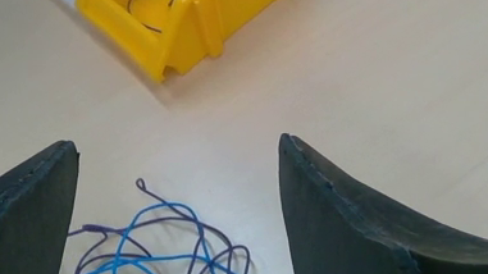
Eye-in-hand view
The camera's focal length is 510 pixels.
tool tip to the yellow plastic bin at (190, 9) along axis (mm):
179
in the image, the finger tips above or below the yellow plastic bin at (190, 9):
below
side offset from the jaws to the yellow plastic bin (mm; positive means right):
3
